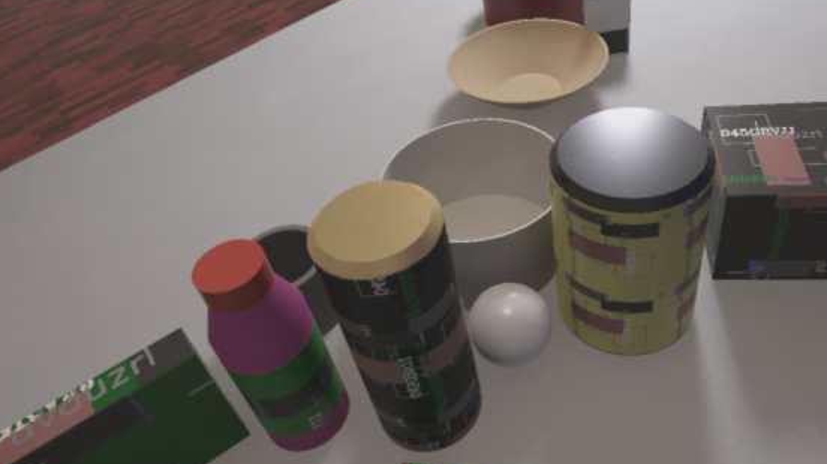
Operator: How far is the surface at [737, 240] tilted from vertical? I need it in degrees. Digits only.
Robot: 0
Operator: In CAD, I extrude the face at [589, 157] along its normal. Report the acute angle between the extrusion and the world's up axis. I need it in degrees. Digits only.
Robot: 0
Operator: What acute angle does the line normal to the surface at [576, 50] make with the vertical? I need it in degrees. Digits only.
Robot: 40
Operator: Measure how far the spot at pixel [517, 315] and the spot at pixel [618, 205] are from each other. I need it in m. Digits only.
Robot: 0.082
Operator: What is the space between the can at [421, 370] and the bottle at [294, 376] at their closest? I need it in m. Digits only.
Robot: 0.017
